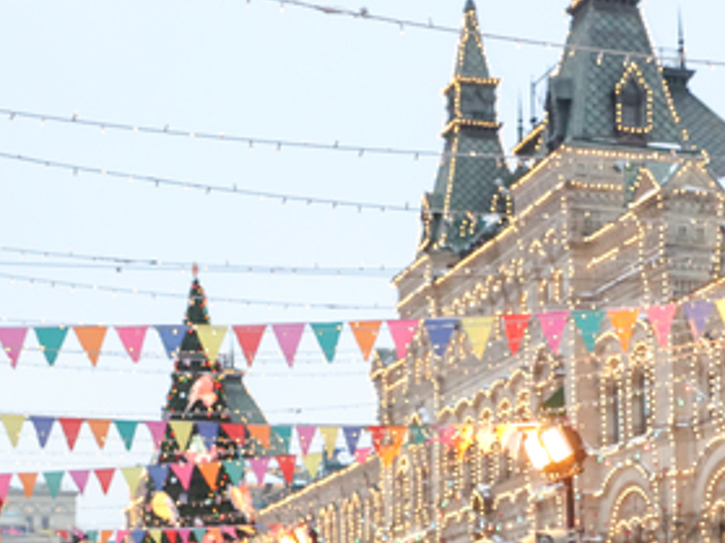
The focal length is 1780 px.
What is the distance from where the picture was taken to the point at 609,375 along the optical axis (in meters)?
41.4

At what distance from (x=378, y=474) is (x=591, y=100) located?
16774 millimetres

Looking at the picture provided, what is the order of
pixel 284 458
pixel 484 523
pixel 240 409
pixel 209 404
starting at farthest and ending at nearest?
1. pixel 240 409
2. pixel 209 404
3. pixel 484 523
4. pixel 284 458

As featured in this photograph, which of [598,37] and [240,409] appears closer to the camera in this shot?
[598,37]

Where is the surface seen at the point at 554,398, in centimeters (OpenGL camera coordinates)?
(396, -262, -3657)

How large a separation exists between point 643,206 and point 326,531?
2856cm

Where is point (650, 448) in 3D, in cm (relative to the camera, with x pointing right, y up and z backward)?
(634, -389, -3878)

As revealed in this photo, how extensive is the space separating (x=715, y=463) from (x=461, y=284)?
1645 cm

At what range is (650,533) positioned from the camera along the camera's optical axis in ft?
124

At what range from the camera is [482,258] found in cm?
5001

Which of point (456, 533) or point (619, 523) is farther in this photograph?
point (456, 533)

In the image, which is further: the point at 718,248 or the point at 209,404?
the point at 209,404

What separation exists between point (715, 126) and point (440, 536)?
14.5 meters

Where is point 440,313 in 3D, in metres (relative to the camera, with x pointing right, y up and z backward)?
(2.29, -1.22, -52.50)

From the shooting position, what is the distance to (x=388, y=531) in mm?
56205

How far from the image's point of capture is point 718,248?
38.3 meters

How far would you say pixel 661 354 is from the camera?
38003 mm

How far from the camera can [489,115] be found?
61438 mm

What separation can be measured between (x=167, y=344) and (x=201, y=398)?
36.2 m

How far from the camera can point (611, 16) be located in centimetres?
4711

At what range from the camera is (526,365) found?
148 feet

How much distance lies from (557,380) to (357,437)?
13.9 metres

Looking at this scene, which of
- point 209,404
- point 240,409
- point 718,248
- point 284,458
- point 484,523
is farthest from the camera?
point 240,409
